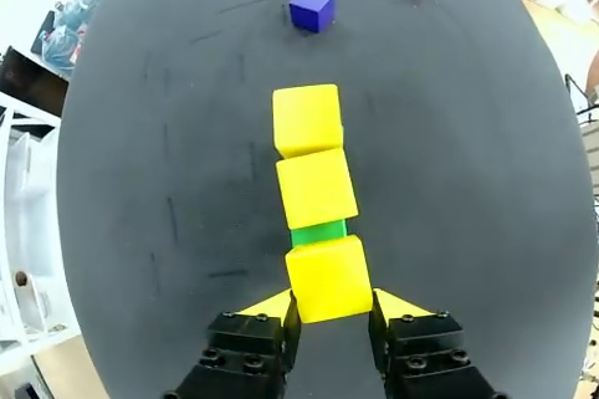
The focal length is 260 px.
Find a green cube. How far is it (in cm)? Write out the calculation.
Pixel: (318, 233)
Opposite edges: (291, 239), (345, 227)
Size in pixels = sqrt((345 - 291)^2 + (239 - 227)^2) = 55 px
True size ≈ 2.5 cm
Depth = focal length * true size / size in pixels = 260 * 2.5 / 55 = 11.8 cm
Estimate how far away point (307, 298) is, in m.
0.098
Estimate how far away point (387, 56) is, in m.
0.212
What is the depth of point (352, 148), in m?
0.204
